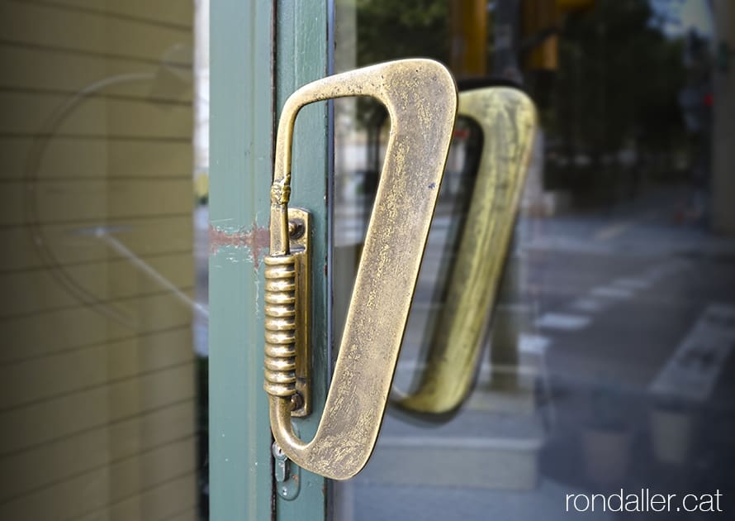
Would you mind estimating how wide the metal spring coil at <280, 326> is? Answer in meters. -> Something like 0.02 m.
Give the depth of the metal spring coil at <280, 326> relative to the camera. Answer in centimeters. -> Estimated at 67 cm.
